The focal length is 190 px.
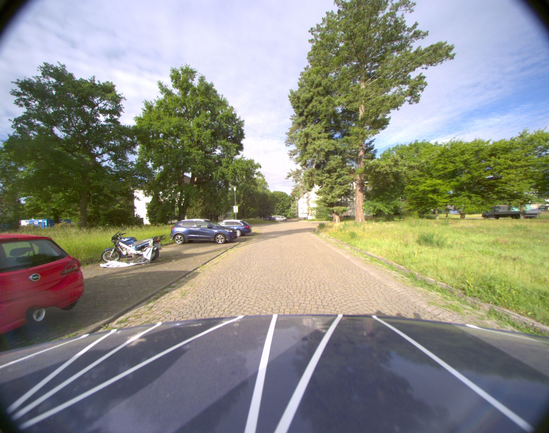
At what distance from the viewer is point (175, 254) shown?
9708 millimetres

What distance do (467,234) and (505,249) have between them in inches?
198

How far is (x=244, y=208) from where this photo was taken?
65881mm

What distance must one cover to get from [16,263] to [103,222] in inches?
1314

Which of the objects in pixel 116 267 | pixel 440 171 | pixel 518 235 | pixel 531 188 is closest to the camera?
pixel 116 267

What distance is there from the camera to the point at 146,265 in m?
6.83

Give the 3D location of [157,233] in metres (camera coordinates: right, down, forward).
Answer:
(-7.87, 1.01, 12.86)

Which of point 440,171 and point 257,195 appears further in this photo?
point 257,195

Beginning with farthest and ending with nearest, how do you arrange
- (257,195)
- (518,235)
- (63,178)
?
(257,195)
(63,178)
(518,235)

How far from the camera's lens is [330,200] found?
22957 mm

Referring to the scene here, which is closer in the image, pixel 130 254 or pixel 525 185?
pixel 130 254

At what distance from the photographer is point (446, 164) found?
2609 centimetres

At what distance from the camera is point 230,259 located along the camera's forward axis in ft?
26.5

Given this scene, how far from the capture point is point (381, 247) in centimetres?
766

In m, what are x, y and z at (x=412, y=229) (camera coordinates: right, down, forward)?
(9.78, 0.80, 13.77)

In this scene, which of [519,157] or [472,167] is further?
[472,167]

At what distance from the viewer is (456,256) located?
623 cm

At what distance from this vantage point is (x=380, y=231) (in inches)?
507

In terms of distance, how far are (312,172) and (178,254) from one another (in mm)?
18859

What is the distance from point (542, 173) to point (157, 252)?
113 feet

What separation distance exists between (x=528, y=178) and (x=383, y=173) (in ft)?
62.5

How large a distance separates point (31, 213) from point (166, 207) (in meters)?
22.3

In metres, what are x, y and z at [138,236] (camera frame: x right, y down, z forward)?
(-8.05, 1.05, 11.34)
